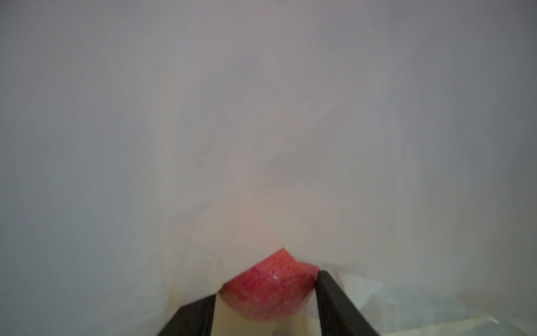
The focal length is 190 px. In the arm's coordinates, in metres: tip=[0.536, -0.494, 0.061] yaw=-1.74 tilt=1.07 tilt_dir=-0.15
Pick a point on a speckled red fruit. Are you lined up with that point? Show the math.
Speckled red fruit: pixel (270, 287)
Going straight down, the gripper lands at: (265, 281)
Offset right in the image ≈ 0.002 m
Offset up in the image ≈ -0.004 m
Image right, in the arm's axes = (cos(yaw), sin(yaw)) = (cos(-1.74), sin(-1.74)) = (-0.168, -0.986)
Image up, in the arm's axes = (-sin(yaw), cos(yaw)) = (0.986, -0.168)
Move = offset right × image right + offset up × image up = 0.002 × (-0.168, -0.986) + (-0.004) × (0.986, -0.168) = (-0.004, -0.001) m
New position = tip + move = (0.536, -0.494) + (-0.004, -0.001) = (0.532, -0.495) m
Length of the move = √((-0.004)² + (-0.001)²) = 0.004 m
Lined up (within 0.02 m)? 0.004 < 0.02, so yes
